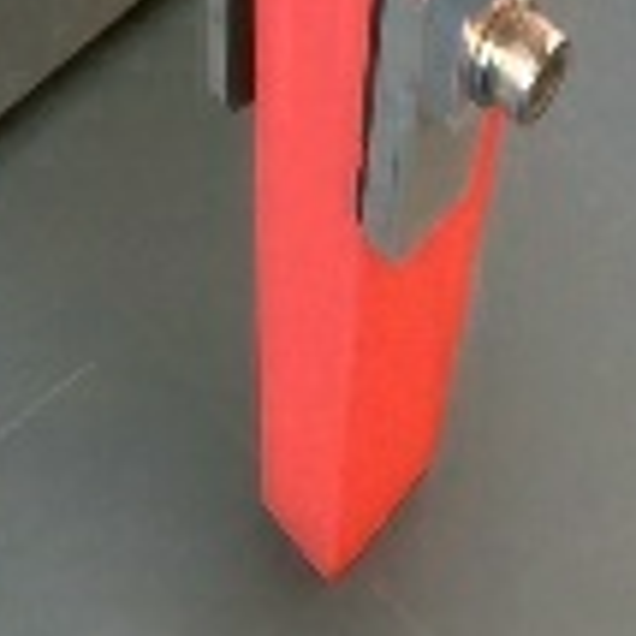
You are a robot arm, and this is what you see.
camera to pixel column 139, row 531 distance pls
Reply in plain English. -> From the lens, pixel column 139, row 531 is about 23.4 cm away.
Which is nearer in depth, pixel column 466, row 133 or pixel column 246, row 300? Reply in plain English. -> Between pixel column 466, row 133 and pixel column 246, row 300, the one closer to the camera is pixel column 466, row 133.
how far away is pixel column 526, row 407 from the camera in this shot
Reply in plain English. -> Relative to the camera, pixel column 526, row 407 sits at a depth of 25.5 cm.
